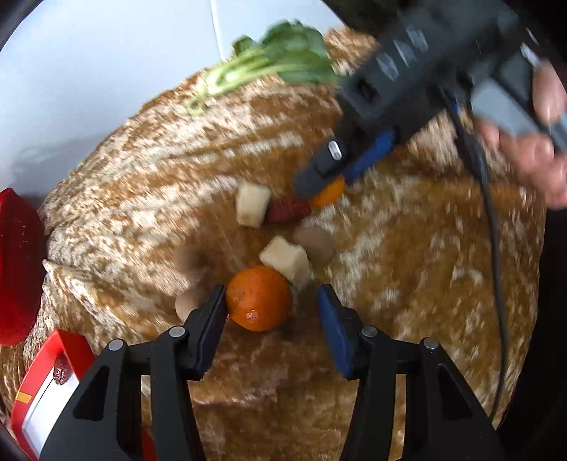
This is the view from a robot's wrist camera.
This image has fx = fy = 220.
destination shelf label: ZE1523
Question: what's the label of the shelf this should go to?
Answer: ZE1523

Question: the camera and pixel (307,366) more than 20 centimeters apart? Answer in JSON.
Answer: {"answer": false}

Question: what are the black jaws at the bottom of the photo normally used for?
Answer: gripping and picking things up

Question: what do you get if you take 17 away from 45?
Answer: 28

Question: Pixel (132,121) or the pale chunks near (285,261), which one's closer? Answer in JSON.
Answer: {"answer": "pale chunks near (285,261)"}

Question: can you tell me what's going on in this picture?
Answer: black gripper fingers are reaching toward a round orange thing and some pale and brown pieces on a shiny brown cloth, with another black device and a hand at the upper right and something green and leafy at the back.

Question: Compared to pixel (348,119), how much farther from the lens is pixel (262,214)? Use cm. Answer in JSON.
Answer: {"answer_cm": 6.4}

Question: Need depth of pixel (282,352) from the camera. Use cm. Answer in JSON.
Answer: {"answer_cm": 10.0}

